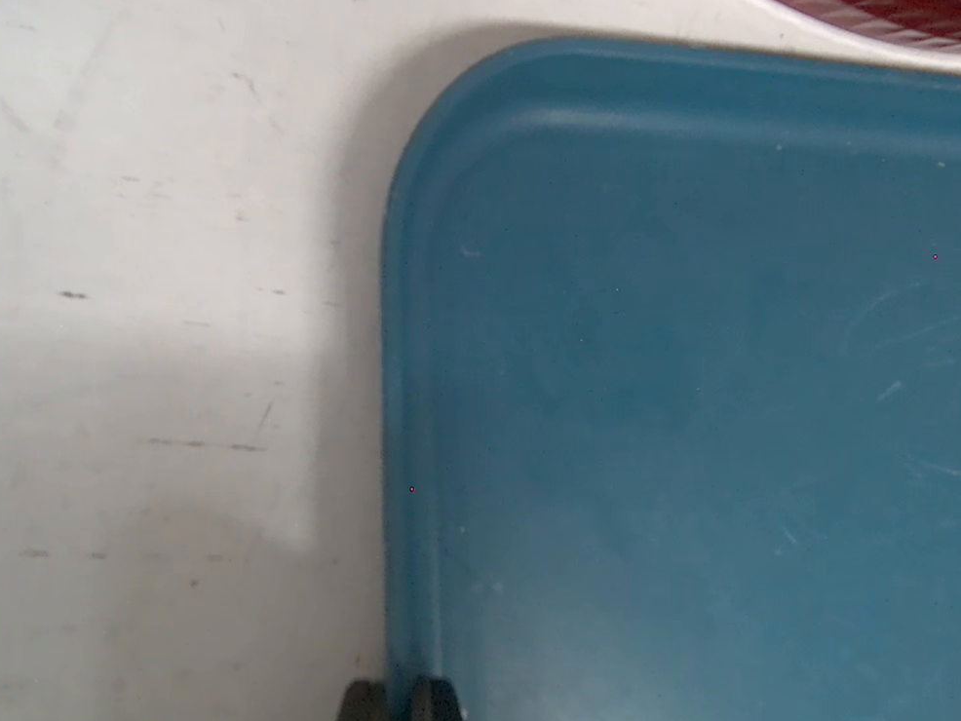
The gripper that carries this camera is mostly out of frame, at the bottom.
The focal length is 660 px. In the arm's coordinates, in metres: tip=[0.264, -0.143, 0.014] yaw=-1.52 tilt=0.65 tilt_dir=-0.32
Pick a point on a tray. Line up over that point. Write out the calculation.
Tray: at (874, 370)
Where the gripper would land: (410, 704)
Offset right in the picture ≈ 0.086 m
Offset up in the picture ≈ 0.047 m
Picture right, in the arm's axes = (cos(yaw), sin(yaw)) = (cos(-1.52), sin(-1.52)) = (0.051, -0.999)
Picture up, in the arm's axes = (-sin(yaw), cos(yaw)) = (0.999, 0.051)
Move = offset right × picture right + offset up × picture up = 0.086 × (0.051, -0.999) + 0.047 × (0.999, 0.051) = (0.051, -0.084) m
Target = tip + move = (0.264, -0.143) + (0.051, -0.084) = (0.315, -0.227) m
Distance to move = √(0.051² + (-0.084)²) = 0.098 m
Lined up already (within 0.02 m)? 0.098 ≥ 0.02, so no
